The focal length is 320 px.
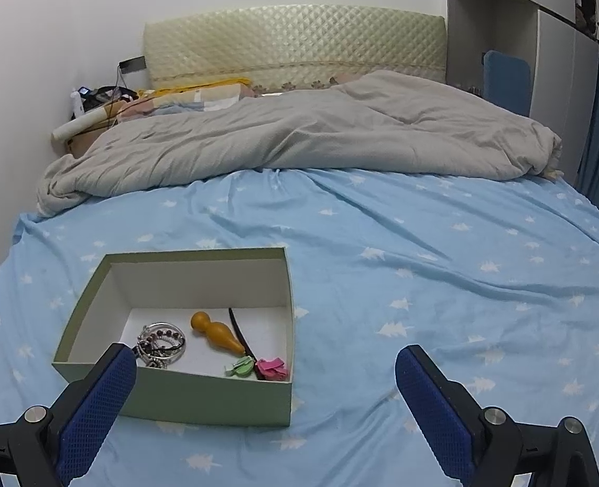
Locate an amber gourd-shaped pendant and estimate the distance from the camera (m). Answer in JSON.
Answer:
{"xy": [216, 331], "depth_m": 0.387}

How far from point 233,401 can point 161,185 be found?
24.92 inches

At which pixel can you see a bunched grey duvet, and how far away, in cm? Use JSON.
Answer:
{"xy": [292, 141], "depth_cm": 76.5}

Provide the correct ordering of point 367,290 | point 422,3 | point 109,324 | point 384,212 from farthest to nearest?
point 422,3, point 384,212, point 367,290, point 109,324

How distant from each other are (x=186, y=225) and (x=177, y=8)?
1.599m

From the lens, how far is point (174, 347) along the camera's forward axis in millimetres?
379

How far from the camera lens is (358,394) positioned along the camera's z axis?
33.5 centimetres

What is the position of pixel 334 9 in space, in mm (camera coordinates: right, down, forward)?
(230, -1283, 1428)

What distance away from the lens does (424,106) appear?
101.4 cm

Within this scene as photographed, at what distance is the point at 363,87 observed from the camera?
1.230 meters

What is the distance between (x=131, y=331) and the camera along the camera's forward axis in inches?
15.86

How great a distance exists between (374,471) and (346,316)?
21.2 centimetres

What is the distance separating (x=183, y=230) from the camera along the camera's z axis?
0.581 metres

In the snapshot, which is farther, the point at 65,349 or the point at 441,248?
the point at 441,248

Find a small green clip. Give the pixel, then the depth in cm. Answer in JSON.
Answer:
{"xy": [240, 367], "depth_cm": 36.3}

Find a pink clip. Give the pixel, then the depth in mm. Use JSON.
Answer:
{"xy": [272, 369], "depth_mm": 353}

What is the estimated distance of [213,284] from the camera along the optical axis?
1.356ft

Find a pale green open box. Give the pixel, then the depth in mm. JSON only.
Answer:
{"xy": [208, 406], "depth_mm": 275}

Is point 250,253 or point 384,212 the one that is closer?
point 250,253

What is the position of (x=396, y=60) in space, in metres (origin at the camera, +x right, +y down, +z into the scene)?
(0.586, -1.051, 1.595)

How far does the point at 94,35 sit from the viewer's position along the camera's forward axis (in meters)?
1.351

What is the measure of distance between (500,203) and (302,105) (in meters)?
0.763
